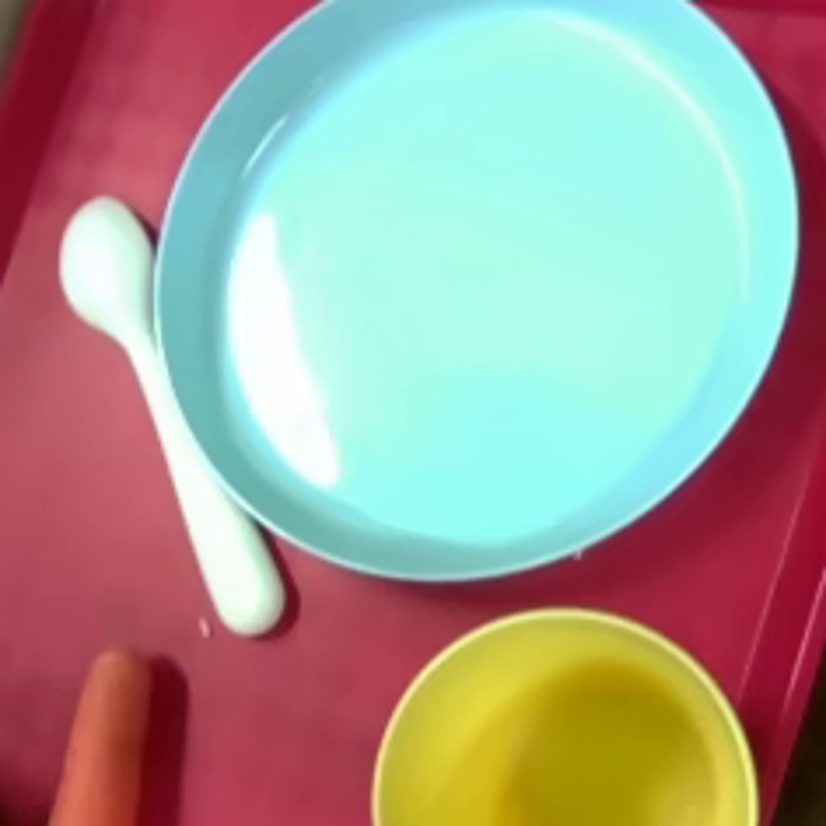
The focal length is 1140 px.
If the robot kept only the left half of the image, would the part of the red tray @ (15, 558) still be visible?
yes
Should a person facing the camera turn left to look at the yellow cup?
yes
Would the red tray @ (15, 558) appear on the right or left if this photo were shown mirrored?
right
